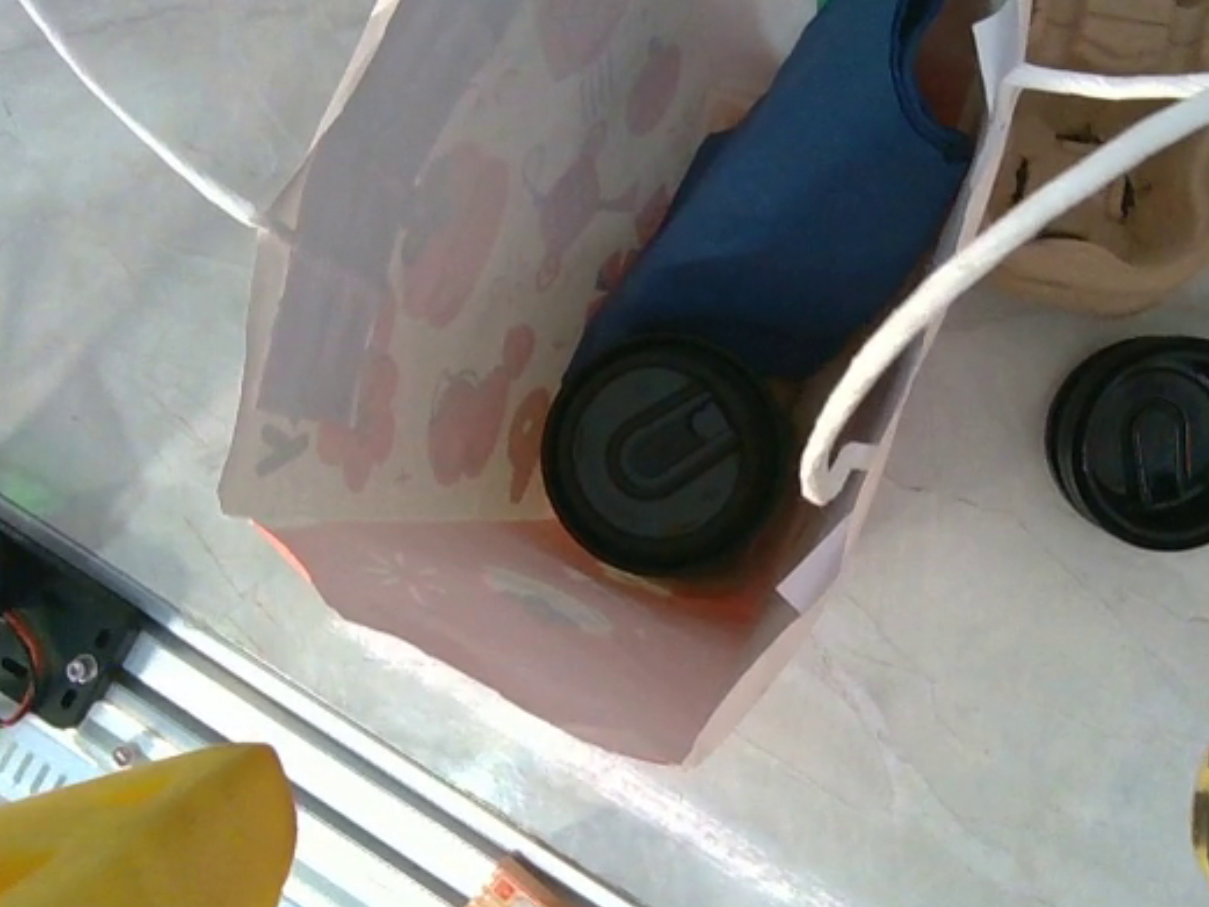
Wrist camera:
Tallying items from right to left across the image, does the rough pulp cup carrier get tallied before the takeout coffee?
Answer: Yes.
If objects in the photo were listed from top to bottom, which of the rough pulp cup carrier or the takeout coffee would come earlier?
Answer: The rough pulp cup carrier.
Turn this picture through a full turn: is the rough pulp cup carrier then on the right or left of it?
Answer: Right.
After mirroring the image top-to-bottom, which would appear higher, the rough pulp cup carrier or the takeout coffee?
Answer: The takeout coffee.
